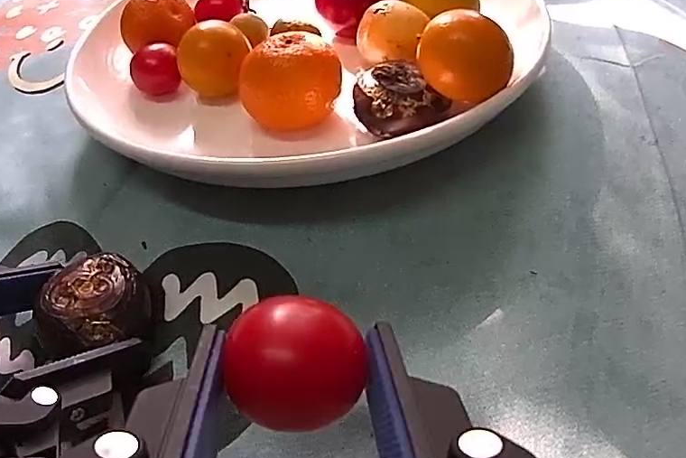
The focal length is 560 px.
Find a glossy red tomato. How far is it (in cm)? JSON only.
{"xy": [292, 362], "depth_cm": 10.5}
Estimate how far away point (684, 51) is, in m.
0.248
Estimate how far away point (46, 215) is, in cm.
24.2
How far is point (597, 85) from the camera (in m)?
0.245
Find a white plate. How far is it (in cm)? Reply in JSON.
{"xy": [181, 135], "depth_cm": 25.9}
